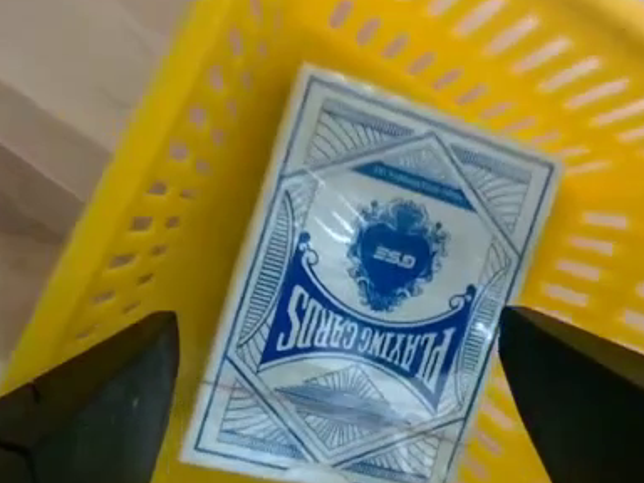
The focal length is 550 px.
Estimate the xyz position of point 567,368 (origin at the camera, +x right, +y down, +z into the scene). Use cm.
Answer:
(3.8, 2.0, 8.6)

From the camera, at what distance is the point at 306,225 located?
0.119 meters

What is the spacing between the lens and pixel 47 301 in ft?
0.257

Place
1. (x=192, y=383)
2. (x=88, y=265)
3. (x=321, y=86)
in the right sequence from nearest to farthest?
(x=88, y=265)
(x=321, y=86)
(x=192, y=383)

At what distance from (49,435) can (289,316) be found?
0.213 ft

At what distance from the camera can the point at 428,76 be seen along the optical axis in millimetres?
130

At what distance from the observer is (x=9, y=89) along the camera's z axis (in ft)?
0.412

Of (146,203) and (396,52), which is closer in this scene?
(146,203)

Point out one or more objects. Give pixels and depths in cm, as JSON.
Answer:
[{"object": "small yellow basket", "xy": [639, 200], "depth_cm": 12.9}]

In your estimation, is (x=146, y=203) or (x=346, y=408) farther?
(x=346, y=408)

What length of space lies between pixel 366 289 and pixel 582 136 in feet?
0.196

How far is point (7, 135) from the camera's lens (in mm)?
126

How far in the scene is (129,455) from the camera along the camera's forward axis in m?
0.082

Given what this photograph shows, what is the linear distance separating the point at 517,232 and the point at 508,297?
0.61 inches

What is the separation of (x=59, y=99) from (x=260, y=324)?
0.072 metres

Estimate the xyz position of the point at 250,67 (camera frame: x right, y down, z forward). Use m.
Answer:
(-0.015, -0.037, 0.115)

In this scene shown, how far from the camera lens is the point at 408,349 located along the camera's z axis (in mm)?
126

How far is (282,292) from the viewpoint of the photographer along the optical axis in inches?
4.70
